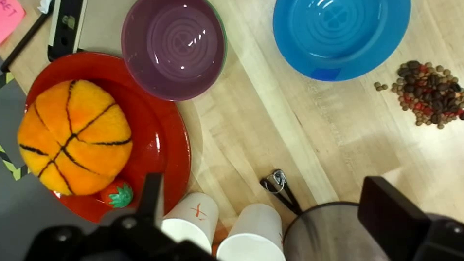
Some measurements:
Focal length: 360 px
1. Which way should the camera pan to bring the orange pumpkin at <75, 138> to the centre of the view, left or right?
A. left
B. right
A. left
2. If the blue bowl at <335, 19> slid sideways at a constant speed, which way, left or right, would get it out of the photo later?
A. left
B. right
A. left
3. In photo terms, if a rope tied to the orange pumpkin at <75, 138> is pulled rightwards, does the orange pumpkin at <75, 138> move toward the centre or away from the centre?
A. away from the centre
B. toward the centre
B. toward the centre
